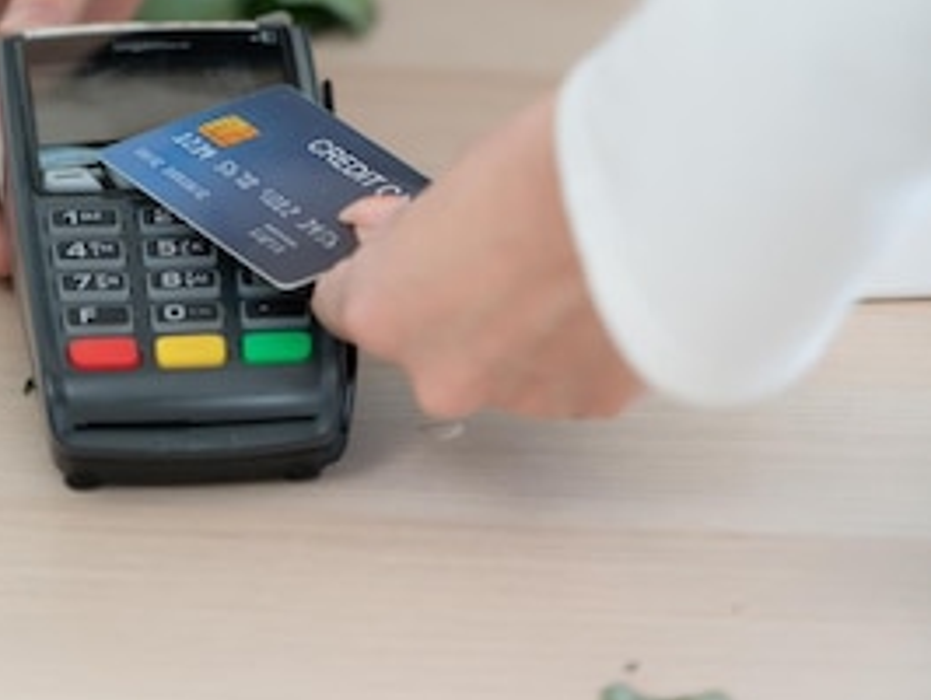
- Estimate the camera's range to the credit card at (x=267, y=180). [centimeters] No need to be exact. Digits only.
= 125
